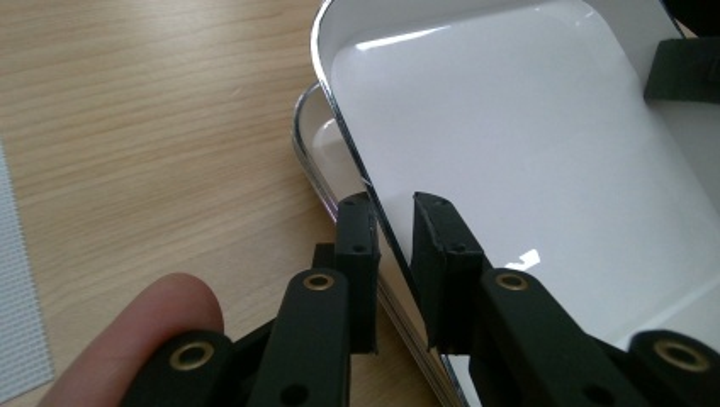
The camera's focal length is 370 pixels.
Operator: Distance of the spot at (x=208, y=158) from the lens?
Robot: 15.1 centimetres
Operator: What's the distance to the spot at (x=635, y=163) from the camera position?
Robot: 16.4 centimetres
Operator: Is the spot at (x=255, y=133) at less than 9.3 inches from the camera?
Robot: yes
